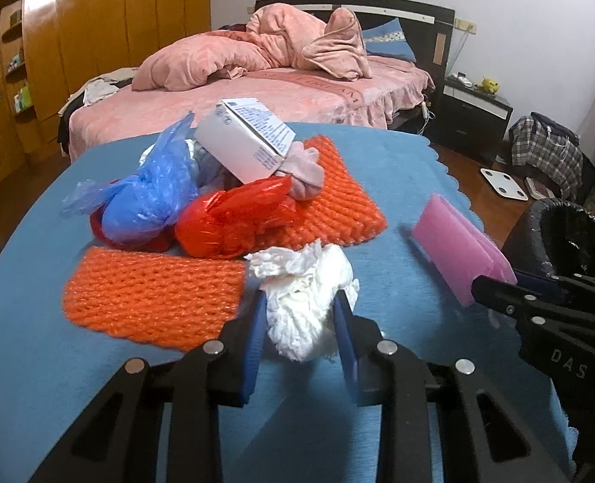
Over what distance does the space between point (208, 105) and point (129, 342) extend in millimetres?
635

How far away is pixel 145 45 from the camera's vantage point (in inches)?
76.45

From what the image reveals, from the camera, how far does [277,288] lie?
0.119 m

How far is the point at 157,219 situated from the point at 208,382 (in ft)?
0.393

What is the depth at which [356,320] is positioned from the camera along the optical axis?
96 mm

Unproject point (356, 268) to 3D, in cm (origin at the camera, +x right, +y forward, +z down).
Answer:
(4.1, 18.1, 1.9)

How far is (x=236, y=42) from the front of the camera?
0.804 m

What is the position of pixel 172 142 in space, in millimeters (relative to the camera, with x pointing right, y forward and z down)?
(-91, 167, -72)

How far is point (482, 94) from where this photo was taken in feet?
3.738

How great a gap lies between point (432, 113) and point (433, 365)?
1756 millimetres

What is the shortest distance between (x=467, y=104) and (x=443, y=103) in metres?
0.166

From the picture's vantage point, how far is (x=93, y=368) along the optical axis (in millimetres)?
116

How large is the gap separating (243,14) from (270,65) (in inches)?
84.43

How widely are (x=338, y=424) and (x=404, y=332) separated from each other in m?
0.069

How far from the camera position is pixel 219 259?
16.5cm

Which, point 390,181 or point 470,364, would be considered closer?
point 470,364

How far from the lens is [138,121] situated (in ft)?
1.754

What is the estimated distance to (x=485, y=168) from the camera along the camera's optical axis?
1.333 meters

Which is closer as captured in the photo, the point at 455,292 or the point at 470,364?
the point at 470,364

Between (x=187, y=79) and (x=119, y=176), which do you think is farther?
(x=187, y=79)

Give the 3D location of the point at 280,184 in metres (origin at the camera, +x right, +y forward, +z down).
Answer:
(-0.010, 0.142, -0.031)

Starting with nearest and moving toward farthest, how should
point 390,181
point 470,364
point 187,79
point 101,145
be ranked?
point 470,364 → point 390,181 → point 101,145 → point 187,79

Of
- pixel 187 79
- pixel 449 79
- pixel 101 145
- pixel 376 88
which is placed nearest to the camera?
pixel 101 145
